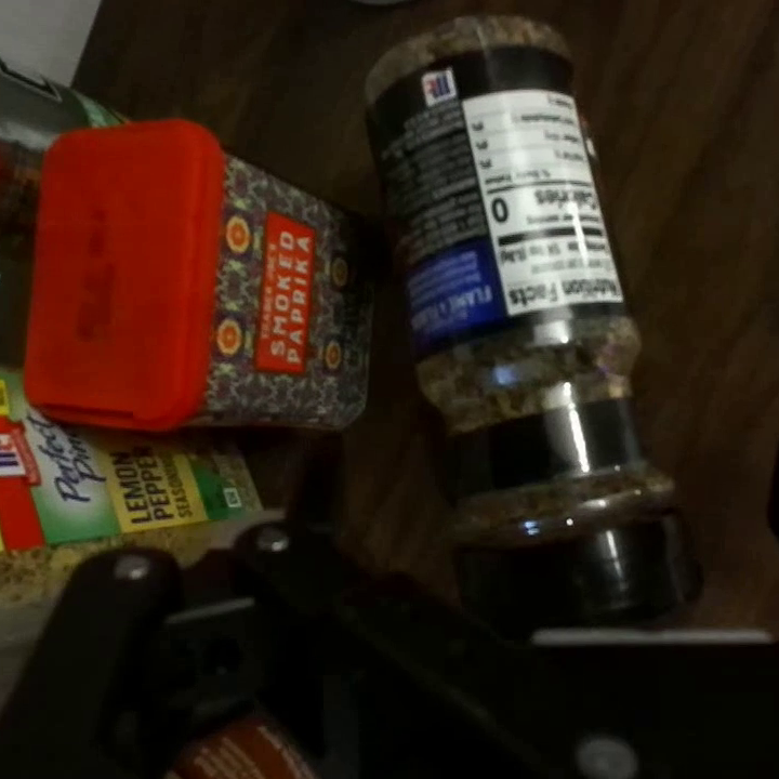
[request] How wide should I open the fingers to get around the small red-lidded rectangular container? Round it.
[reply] approximately 6cm
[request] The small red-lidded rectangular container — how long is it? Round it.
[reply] approximately 9cm
